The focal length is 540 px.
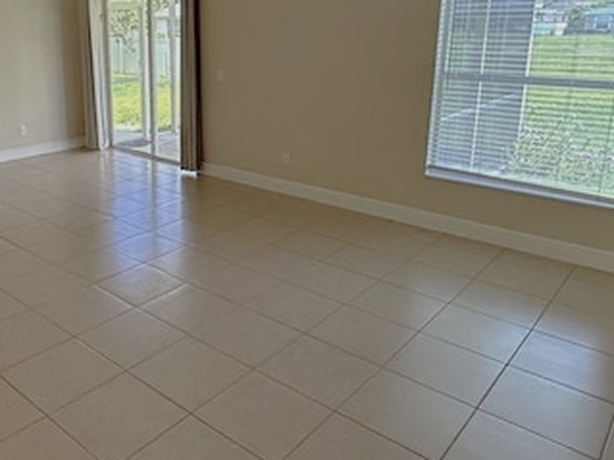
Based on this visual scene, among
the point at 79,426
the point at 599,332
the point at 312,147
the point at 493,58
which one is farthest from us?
the point at 312,147

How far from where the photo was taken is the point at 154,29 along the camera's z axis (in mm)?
6065

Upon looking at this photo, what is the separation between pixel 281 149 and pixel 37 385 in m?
3.47

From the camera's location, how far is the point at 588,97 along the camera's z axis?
13.0 feet

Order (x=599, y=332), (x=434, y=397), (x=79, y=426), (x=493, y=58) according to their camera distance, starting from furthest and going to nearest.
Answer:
(x=493, y=58)
(x=599, y=332)
(x=434, y=397)
(x=79, y=426)

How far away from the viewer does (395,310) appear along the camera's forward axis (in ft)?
11.2

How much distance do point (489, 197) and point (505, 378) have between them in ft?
6.08

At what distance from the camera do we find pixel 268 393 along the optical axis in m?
2.59

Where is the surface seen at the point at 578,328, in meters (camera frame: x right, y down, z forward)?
(1.41, 0.50, 3.45)

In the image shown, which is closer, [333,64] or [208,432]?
[208,432]

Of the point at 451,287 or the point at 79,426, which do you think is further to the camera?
the point at 451,287

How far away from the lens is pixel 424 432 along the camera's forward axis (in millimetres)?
2500

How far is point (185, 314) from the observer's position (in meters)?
3.15

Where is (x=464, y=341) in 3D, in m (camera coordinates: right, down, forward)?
(0.77, 0.56, 3.19)

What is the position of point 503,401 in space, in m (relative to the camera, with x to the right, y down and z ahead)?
(0.82, 0.73, 2.76)

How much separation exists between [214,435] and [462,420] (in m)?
1.05

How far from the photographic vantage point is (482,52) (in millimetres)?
4261

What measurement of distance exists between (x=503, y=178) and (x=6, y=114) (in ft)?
17.4

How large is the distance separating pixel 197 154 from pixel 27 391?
12.6 ft

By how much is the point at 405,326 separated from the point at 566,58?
217 cm

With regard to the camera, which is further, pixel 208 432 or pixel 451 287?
pixel 451 287

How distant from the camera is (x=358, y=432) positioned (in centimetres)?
244

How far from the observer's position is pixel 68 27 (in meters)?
6.34
